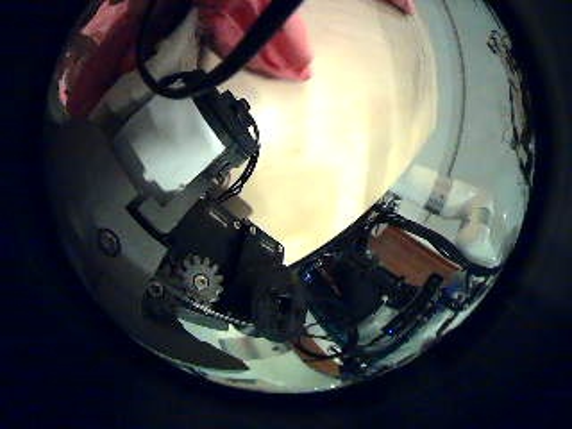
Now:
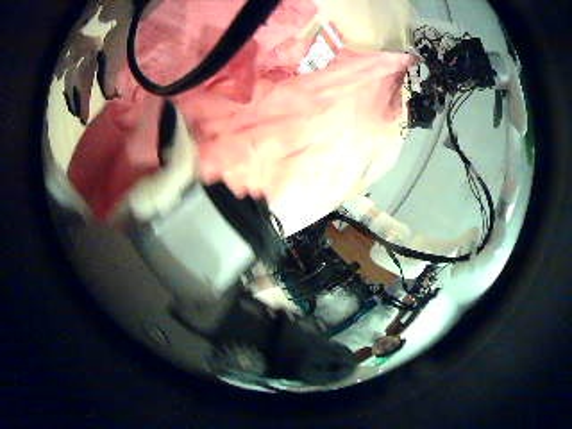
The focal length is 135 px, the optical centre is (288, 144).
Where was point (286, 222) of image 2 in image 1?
[288, 226]
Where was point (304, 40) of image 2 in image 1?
out of view
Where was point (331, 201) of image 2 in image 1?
[383, 168]
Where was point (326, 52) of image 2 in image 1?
out of view
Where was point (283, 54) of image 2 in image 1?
out of view
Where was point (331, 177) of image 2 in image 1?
[377, 86]
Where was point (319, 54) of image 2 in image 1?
out of view
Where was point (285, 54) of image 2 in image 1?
out of view
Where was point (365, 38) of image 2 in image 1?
out of view
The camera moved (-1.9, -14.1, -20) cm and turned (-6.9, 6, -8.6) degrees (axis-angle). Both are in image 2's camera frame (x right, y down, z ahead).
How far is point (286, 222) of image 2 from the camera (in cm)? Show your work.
Same point in image 1: (288, 226)
Lens distortion: too large to triangulate
Depth: about 31.7 cm
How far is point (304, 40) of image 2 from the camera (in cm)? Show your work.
Same point in image 1: out of view, so can't triangulate
Depth: about 13.1 cm
